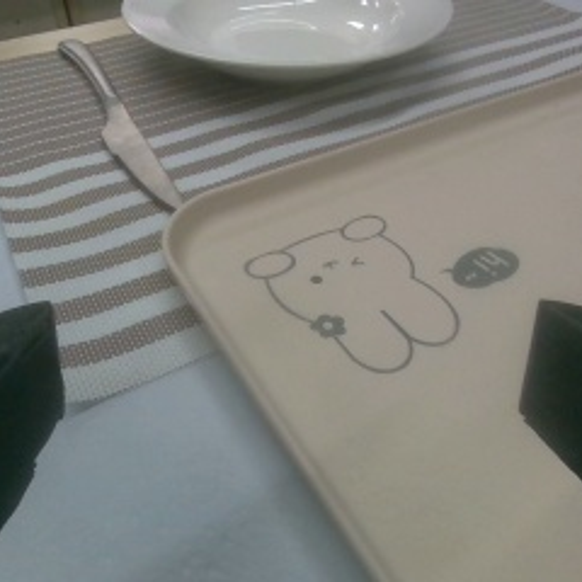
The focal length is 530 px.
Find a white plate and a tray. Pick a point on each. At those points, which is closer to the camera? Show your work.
White plate: at (267, 40), depth ≈ 36.7 cm
Tray: at (367, 265), depth ≈ 21.3 cm
Depths: 21.3 < 36.7
Closer to the camera: tray
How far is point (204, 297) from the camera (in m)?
0.200
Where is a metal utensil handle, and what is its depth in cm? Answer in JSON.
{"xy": [73, 49], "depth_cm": 36.3}
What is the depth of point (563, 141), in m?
0.275
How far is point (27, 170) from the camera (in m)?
0.266
